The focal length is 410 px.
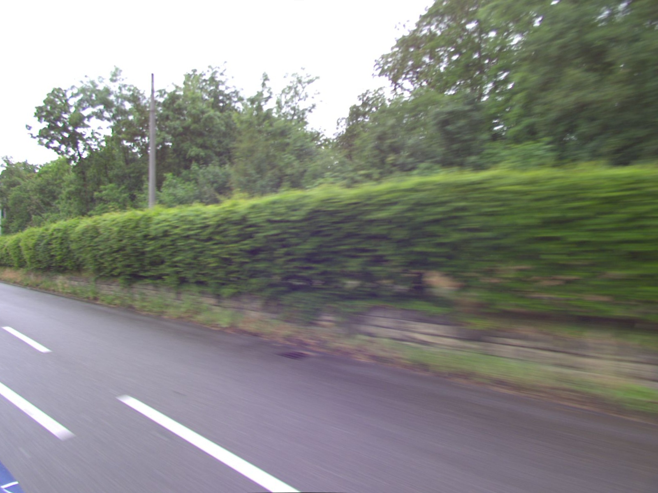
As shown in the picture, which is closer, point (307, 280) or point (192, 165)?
point (307, 280)

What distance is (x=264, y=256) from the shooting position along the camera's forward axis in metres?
7.99

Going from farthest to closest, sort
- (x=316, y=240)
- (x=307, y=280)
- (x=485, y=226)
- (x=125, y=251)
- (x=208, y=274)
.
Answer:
1. (x=125, y=251)
2. (x=208, y=274)
3. (x=307, y=280)
4. (x=316, y=240)
5. (x=485, y=226)

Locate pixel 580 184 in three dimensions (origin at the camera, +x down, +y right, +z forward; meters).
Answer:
(-0.66, 2.75, 4.70)

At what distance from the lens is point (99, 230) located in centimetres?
1280

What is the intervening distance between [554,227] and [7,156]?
6641 cm

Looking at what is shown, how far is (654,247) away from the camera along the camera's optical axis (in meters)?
4.27

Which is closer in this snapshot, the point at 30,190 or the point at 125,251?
the point at 125,251

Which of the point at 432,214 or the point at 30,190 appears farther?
the point at 30,190

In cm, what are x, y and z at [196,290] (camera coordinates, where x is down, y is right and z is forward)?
(101, -315, 954)

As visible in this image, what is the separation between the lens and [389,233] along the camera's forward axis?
597 cm

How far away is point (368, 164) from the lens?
53.3 ft

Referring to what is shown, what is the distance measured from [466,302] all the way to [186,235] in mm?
6329

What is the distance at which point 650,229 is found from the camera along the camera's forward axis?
4334 millimetres

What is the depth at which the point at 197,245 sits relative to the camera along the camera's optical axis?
9281mm

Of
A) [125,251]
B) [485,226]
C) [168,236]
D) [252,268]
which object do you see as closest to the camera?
[485,226]

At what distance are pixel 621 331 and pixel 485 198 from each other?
6.62 feet

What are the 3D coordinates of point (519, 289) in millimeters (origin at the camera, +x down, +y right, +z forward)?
(518, 2364, 5295)

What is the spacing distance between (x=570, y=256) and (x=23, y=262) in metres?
25.4

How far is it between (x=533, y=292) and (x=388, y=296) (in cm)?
195

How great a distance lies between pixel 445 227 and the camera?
556 cm

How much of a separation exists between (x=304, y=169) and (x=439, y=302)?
13582 mm

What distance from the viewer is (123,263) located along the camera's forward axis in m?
11.9
